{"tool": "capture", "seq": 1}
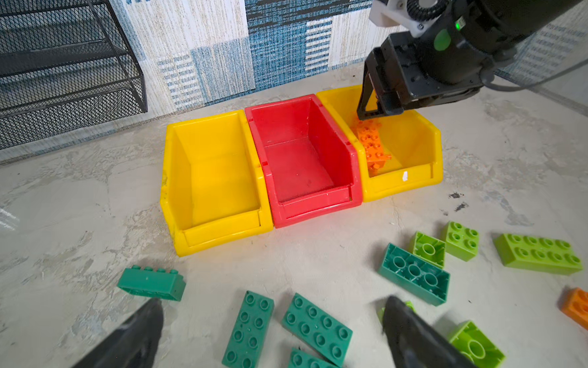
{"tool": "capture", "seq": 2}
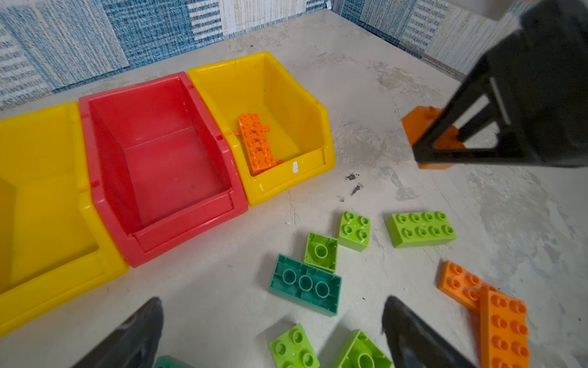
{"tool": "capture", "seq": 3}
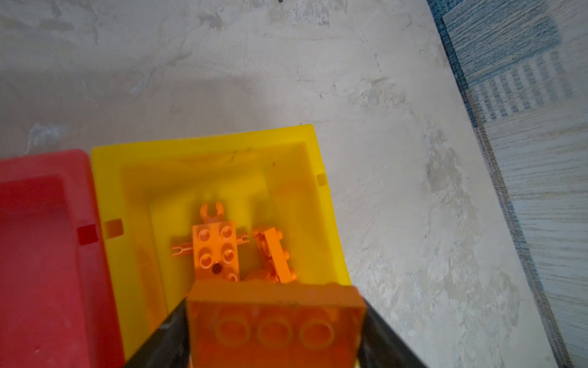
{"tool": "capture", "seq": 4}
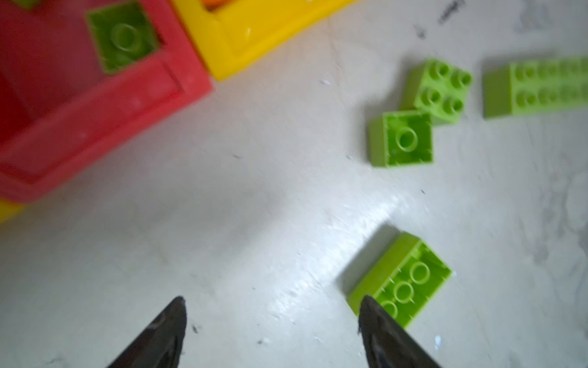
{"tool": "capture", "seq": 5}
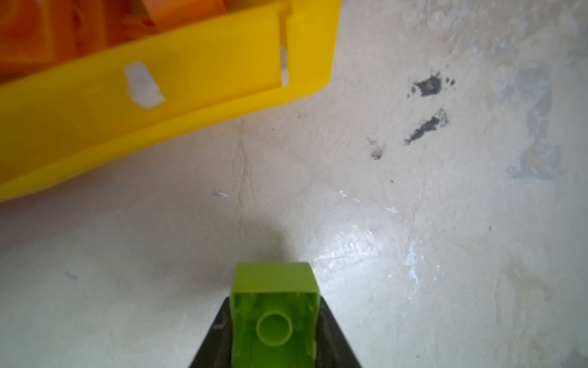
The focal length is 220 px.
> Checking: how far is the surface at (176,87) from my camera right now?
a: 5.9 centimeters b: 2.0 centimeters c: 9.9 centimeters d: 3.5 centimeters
a
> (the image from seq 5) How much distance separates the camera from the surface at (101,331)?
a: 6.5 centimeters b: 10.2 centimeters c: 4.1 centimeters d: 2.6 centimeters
b
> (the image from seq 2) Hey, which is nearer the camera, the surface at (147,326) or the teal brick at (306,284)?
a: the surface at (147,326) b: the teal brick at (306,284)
a
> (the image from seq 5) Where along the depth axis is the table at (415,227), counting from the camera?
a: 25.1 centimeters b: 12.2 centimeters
b
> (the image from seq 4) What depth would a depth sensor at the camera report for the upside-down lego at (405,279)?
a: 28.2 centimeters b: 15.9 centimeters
b
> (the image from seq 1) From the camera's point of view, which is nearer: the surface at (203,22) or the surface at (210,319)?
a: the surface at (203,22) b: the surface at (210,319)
b
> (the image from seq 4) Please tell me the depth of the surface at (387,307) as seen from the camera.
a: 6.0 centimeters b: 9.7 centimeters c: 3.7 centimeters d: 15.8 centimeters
d
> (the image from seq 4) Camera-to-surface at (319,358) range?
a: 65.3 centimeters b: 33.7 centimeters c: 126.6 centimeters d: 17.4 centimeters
d
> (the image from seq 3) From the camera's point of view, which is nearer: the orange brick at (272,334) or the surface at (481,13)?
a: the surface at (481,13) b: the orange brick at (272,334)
b
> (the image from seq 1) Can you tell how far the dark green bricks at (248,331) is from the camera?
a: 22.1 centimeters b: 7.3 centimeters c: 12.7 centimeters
a
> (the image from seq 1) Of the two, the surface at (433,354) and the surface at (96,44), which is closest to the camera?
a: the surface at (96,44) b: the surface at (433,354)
b
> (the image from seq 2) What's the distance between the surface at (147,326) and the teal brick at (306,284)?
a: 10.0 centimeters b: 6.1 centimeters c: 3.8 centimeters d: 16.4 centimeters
d
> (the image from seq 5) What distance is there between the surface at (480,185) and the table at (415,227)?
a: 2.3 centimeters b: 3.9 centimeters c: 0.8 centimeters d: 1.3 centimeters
b
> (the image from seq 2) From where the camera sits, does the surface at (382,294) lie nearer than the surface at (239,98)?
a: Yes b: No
a
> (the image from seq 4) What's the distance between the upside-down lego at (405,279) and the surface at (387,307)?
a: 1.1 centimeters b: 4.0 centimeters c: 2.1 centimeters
c
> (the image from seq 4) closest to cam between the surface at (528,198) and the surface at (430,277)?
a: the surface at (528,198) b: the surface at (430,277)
b
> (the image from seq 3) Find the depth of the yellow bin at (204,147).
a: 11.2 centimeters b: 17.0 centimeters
a
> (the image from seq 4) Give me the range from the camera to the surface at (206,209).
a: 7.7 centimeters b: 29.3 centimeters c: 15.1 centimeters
c
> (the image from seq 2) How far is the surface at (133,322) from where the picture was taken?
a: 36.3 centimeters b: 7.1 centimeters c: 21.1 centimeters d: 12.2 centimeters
b
